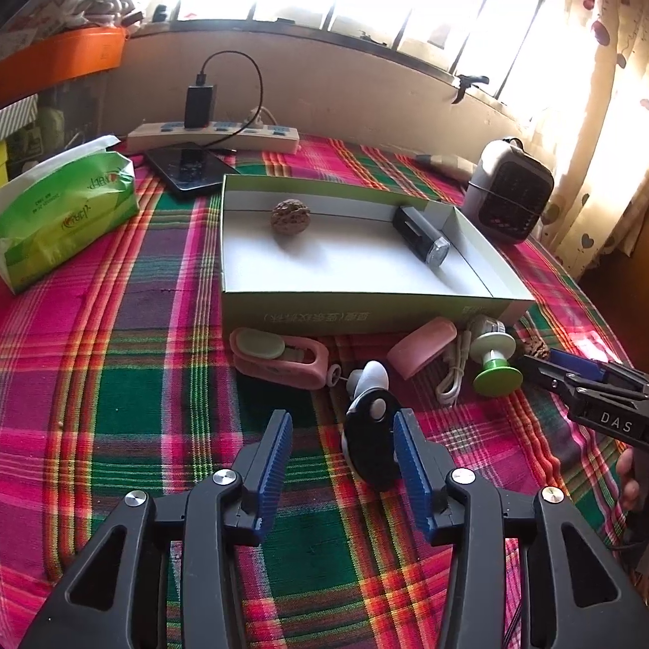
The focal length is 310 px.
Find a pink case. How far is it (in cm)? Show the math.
Location: (427, 341)
Opposite edges: (412, 332), (433, 358)
Size in pixels = √((433 - 412)² + (358 - 332)²) = 33 px
Actual size ≈ 1.9 cm
Depth = focal length · actual size / size in pixels = 310 · 1.9 / 33 = 17.8 cm
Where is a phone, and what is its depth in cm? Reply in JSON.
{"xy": [191, 172], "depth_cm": 25.7}
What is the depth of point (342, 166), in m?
0.40
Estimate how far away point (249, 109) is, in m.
0.43
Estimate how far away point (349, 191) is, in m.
0.26
